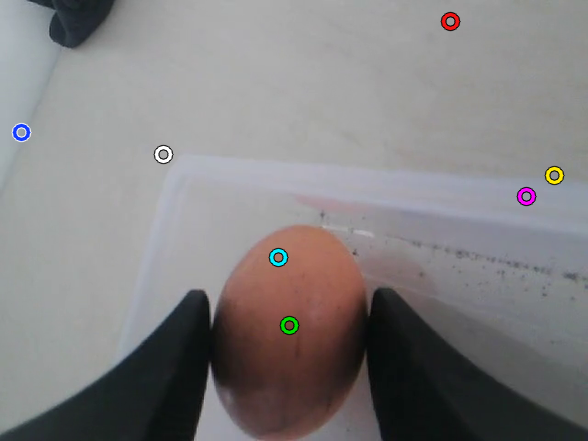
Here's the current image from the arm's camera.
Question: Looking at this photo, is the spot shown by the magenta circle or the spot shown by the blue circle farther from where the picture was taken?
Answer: spot shown by the blue circle

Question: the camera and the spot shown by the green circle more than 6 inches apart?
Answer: No.

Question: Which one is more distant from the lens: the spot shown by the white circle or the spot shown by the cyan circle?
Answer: spot shown by the white circle

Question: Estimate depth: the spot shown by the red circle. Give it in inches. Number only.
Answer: 6.0

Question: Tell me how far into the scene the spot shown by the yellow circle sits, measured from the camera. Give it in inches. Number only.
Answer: 4.6

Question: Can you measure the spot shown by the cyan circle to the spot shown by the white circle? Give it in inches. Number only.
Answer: 7.0

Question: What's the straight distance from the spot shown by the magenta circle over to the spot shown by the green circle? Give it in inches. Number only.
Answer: 2.8

